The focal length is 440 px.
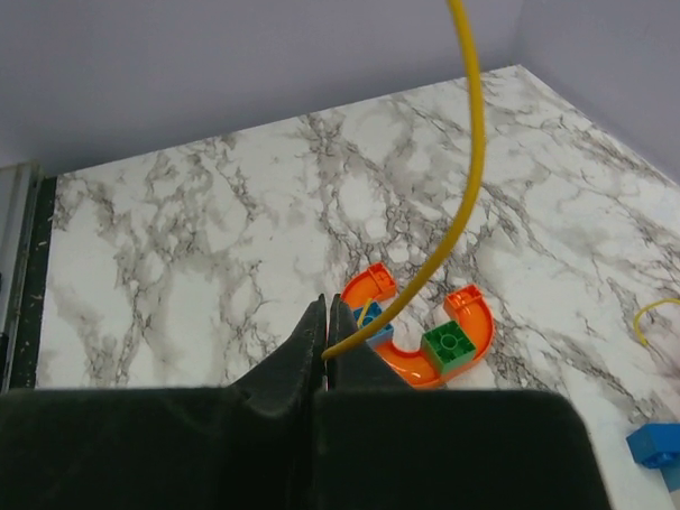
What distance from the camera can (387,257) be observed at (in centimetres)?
46.1

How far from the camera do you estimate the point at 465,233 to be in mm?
476

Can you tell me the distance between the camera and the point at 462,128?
599 mm

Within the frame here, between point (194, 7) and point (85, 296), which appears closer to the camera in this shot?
point (85, 296)

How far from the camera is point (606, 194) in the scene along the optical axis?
50.3 cm

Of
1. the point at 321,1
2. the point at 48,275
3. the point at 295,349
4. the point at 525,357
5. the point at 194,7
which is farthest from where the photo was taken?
the point at 321,1

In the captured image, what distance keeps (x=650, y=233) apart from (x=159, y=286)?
0.52 metres

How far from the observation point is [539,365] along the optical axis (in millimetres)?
374

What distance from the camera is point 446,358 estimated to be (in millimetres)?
355

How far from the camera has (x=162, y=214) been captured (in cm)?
52.3

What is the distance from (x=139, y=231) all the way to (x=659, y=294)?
54.9 cm

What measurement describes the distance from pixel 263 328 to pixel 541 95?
531mm

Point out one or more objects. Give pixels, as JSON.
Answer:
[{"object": "cable", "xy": [474, 175]}]

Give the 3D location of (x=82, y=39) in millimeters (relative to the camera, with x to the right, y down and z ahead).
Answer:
(-301, -252, 516)

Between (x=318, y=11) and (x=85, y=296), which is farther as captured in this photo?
(x=318, y=11)

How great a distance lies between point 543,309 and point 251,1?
0.49 m

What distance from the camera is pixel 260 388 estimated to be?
0.263 ft

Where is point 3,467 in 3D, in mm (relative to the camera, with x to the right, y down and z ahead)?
(-24, 15, 31)
